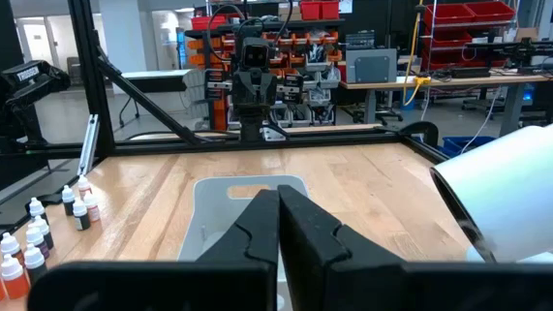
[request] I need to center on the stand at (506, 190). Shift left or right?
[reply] right
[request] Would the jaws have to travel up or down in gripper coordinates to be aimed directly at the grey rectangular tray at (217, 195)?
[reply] down
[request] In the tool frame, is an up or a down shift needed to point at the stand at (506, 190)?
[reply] down
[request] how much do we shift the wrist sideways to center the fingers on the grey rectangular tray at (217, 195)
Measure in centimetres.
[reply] 4.9 to the left
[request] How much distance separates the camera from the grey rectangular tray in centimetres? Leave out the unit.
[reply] 41.7
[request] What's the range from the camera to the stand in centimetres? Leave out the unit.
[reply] 26.3
